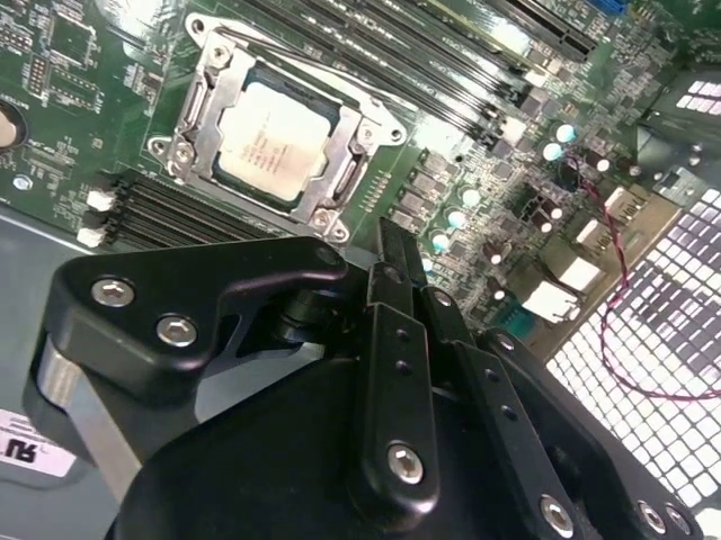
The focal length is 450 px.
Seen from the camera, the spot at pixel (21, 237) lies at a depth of twenty-two centimetres.
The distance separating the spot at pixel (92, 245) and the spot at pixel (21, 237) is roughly four centimetres.
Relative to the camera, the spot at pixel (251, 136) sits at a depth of twenty centimetres.
